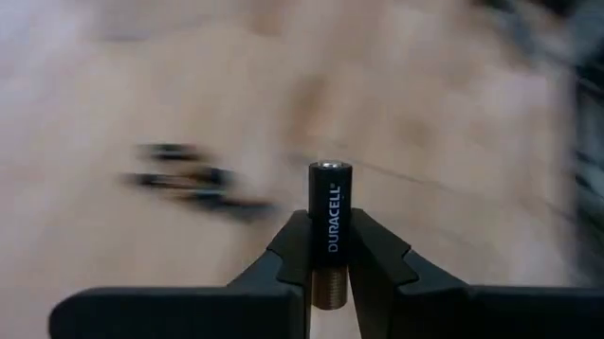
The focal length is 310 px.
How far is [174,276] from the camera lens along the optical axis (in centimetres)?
25.0

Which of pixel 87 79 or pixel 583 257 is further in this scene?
pixel 583 257

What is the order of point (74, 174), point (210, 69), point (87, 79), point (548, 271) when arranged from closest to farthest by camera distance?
point (74, 174) → point (87, 79) → point (210, 69) → point (548, 271)

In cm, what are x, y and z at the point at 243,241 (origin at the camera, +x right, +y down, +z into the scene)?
(-5.3, 6.5, 27.5)

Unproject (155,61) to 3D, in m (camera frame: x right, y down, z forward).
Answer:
(-0.143, -0.106, 0.299)

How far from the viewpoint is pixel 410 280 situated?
0.196 feet

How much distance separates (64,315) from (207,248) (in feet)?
0.793

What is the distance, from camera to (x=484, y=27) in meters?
0.496

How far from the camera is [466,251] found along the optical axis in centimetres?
34.9

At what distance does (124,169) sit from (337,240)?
23.6 cm

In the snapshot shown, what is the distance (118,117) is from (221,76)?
4.12 inches

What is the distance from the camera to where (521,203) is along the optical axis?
400 mm

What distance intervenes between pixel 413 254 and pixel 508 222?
392 millimetres

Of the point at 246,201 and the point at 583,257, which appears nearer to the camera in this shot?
the point at 246,201

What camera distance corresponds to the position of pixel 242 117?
310 mm

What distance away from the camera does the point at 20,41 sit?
0.871 feet

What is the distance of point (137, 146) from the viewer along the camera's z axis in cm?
27.1

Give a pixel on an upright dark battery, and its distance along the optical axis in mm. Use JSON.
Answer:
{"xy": [330, 231], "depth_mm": 91}
